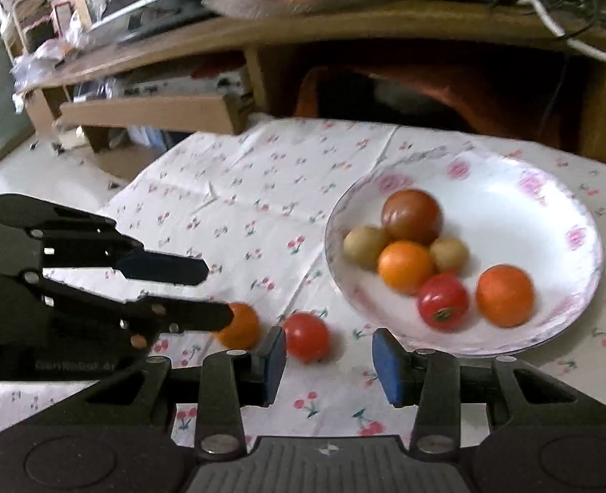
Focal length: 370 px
Prompt: Give a pixel on a white floral bowl, and its distance along the optical axis in cm.
Response: <561, 205>, 21.3 cm

Prompt: Is there a loose red tomato in view? Reply YES or NO.
Response: YES

Prompt: How far into the scene is point <550, 371>, counting from the camera? (Unit: cm)
Response: approx. 16.4 cm

Prompt: Compute the depth of the wooden shelf seen at <378, 31> in camera coordinates. (Unit: cm)
Response: approx. 31.4 cm

Prompt: Which is closer to the camera if you compare point <427, 104> and point <82, 346>?
Response: point <82, 346>

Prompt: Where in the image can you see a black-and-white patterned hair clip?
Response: not in the image

